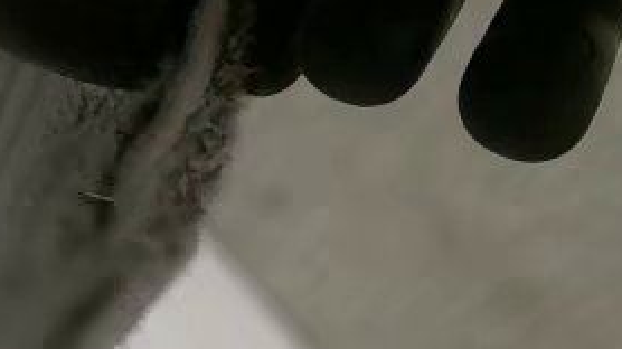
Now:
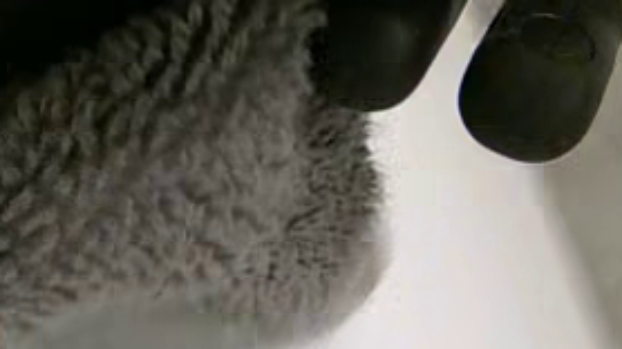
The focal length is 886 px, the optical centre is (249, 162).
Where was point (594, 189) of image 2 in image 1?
[261, 243]
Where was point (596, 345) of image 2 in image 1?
out of view
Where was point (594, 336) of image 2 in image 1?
out of view
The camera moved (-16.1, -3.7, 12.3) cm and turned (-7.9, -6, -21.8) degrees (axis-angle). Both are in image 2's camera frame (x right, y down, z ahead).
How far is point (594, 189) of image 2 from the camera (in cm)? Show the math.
Same point in image 1: (261, 243)
Lens distortion: small
With the camera's turn undone = (261, 243) rotated by (7.9, 6, 21.8) degrees = (344, 140)
Disparity in x = 344 - 594 = -250 px
Pixels from centre = 344 - 249 = 95 px
Depth = (focal length * move right - pixels from centre * move ahead) / disparity = (886 * (-16.1) - 95 * 12.3) / (-250) = (-14264.6 - 1168.5) / (-250) = -15433.1 / (-250) = 61.7 cm
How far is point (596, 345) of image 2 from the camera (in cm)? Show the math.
Same point in image 1: out of view, so can't triangulate
Depth by eye ≈ 57.9 cm
